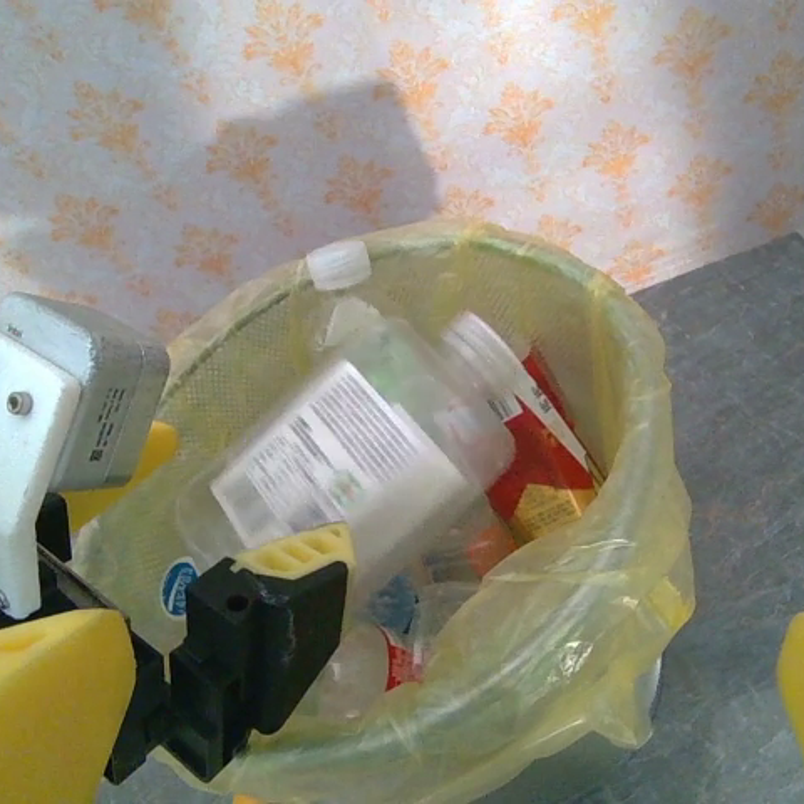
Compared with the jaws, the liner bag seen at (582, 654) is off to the right.
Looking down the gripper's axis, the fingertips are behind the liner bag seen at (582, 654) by 0.08 m.
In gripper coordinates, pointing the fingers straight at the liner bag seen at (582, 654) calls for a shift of 0.04 m right and 0.08 m down.
